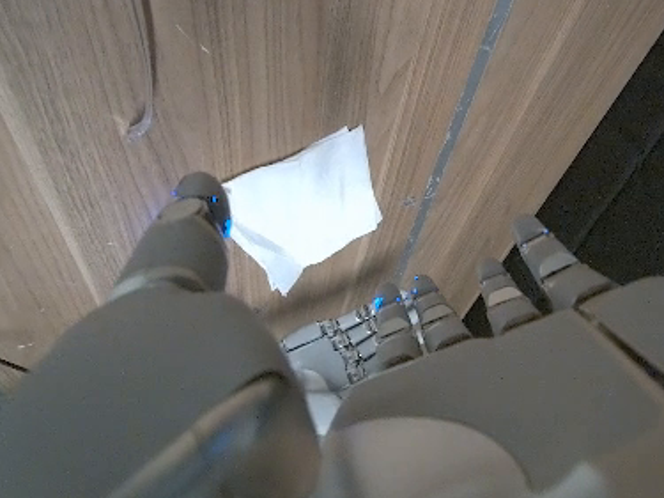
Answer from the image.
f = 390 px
Report the depth value at pixel (586, 23). Report lengths in centimeters. Write numbers in words. Answer: thirty-eight centimetres
Please tell me the depth of pixel (293, 195) as seen from the camera. Report lengths in centimeters. Write numbers in words. Answer: forty centimetres
Which is at less depth: pixel (264, 82) or pixel (15, 259)? Answer: pixel (264, 82)
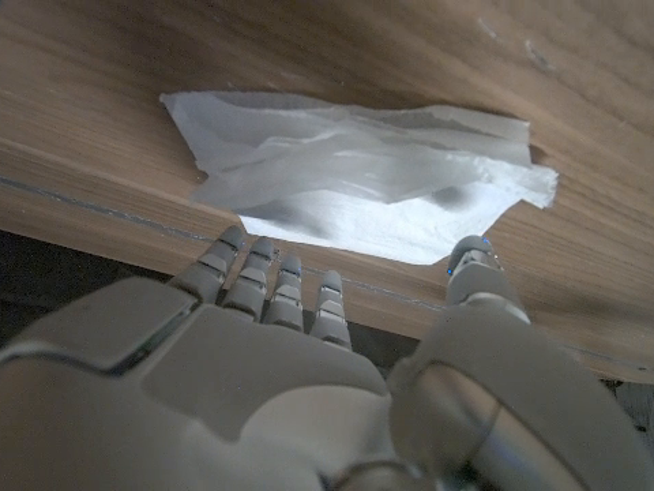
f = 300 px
Report the depth value at pixel (17, 180). Report lengths in centimeters. Write numbers in words. Answer: twenty-four centimetres
Please tell me the depth of pixel (79, 59) as seen from the camera. Report lengths in centimeters. Write numbers in words. Answer: twelve centimetres
Which is at less depth: pixel (337, 57) or pixel (435, 295)? Answer: pixel (337, 57)
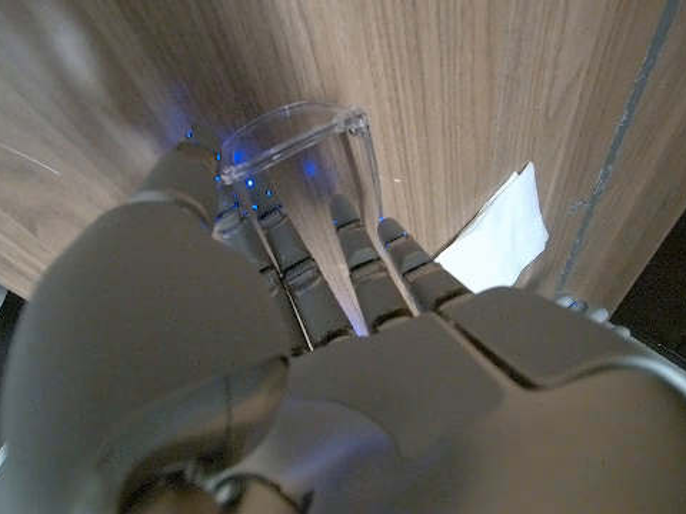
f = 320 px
Report the depth value at pixel (636, 182). Report lengths in centimeters. Write numbers in words. Answer: forty-five centimetres
Please tell me the depth of pixel (225, 122) as seen from the camera. Report lengths in centimeters. Write numbers in words. Answer: fifteen centimetres
Which is at less depth: pixel (290, 186) or pixel (666, 100)? Answer: pixel (290, 186)
